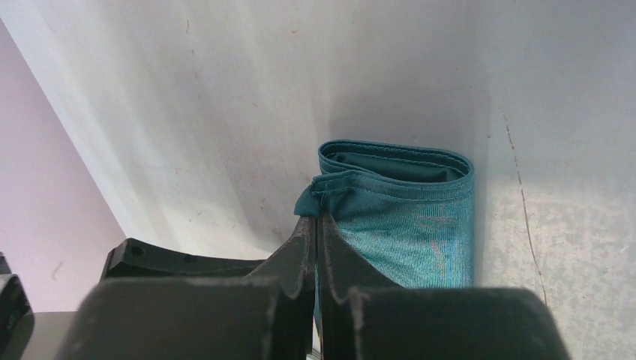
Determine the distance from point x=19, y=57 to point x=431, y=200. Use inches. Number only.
27.8

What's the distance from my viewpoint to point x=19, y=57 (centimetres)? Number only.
53.1

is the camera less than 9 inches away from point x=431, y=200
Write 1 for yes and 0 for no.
1

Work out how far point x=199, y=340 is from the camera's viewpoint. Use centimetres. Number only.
3.0

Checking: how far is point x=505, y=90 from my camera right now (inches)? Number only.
4.2

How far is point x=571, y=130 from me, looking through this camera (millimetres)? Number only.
100

